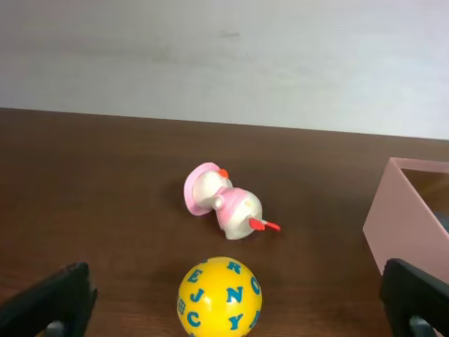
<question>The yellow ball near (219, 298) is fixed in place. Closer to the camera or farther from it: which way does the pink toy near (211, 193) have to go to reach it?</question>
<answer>Closer</answer>
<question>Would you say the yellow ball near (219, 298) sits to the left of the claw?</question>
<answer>Yes</answer>
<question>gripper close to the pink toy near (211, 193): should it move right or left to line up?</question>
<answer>Left</answer>
